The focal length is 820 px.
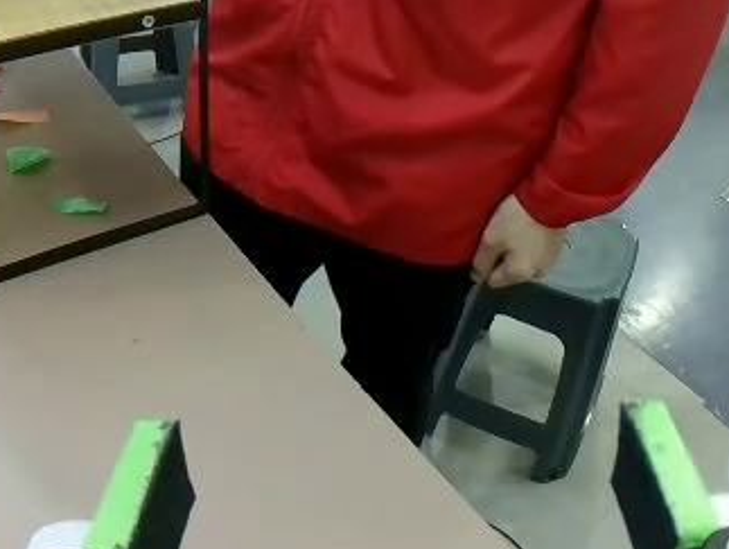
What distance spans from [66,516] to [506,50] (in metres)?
0.406

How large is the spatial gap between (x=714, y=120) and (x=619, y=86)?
239.6cm

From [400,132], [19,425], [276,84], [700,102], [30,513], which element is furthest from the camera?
[700,102]

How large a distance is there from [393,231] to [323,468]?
10.63 inches

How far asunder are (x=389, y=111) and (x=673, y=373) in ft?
4.405

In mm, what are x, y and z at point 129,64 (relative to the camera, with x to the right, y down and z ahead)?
(-734, -644, 2396)

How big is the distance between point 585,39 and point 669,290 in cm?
150.7

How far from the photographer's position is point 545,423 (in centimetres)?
148.7

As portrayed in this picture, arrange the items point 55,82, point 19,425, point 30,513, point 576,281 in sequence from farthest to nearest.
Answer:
1. point 576,281
2. point 55,82
3. point 19,425
4. point 30,513

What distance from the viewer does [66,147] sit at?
0.622 meters

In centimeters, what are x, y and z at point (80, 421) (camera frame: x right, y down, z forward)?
(-15.5, 8.2, 42.2)

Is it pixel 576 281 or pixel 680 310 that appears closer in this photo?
pixel 576 281

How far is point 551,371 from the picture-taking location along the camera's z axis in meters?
1.603

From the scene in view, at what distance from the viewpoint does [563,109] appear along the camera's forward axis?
1.874 feet

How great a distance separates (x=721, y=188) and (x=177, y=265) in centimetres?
214.7

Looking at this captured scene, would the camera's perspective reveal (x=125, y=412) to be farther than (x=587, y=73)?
No

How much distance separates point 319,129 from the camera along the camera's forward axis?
62.2 cm

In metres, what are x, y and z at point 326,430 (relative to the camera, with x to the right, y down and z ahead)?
(-0.021, 0.086, 0.440)

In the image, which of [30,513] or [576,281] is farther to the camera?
[576,281]

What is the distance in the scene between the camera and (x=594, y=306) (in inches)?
48.07

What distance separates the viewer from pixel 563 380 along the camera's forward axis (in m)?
1.328

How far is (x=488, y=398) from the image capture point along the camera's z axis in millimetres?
1529

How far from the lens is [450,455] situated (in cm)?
144.6
